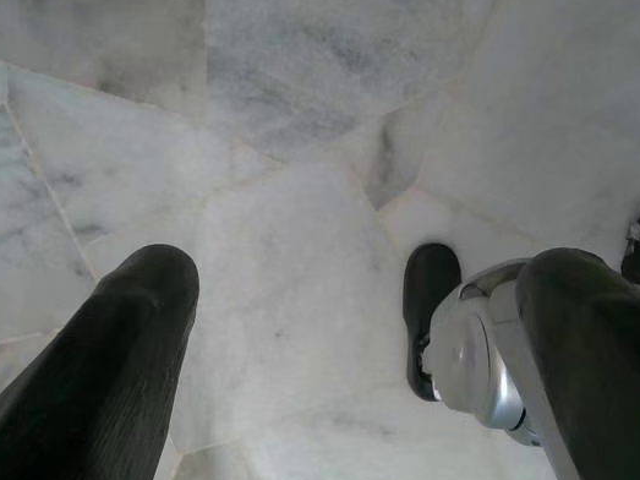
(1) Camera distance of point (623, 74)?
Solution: about 57 centimeters
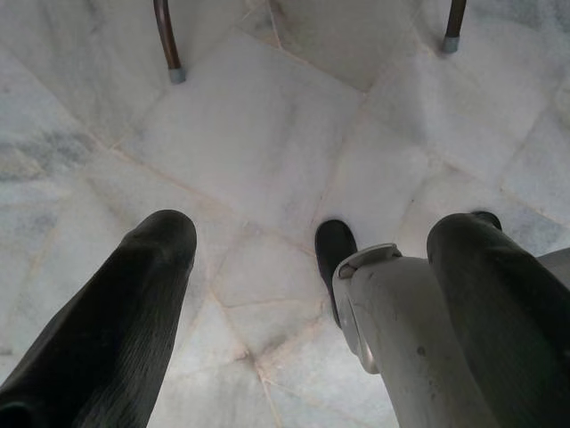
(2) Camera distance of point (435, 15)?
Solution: about 58 centimeters
